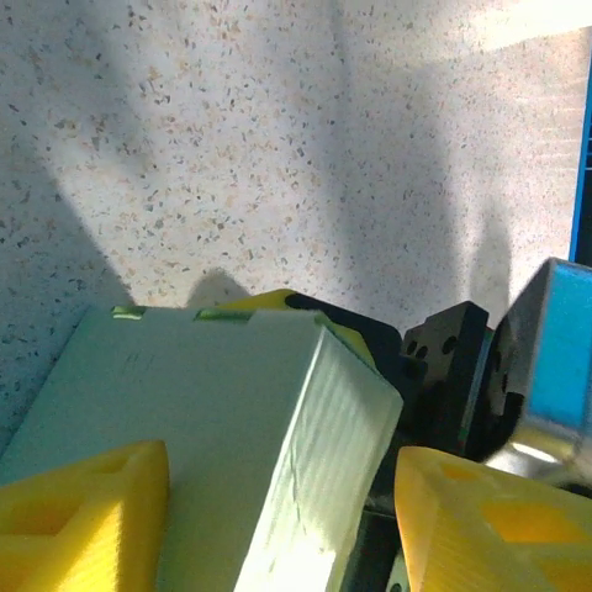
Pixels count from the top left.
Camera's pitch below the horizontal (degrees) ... 42
